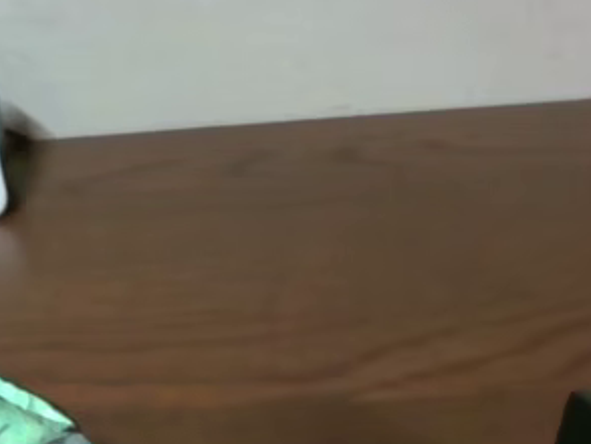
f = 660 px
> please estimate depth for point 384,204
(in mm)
Close to 480 mm.
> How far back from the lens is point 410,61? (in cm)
I'd estimate 59.6 cm.
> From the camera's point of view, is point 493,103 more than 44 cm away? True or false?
true
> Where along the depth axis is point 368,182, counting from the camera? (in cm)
About 50.9 cm.
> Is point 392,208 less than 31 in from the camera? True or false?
true
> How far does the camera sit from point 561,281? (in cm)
I'd say 40.6 cm.
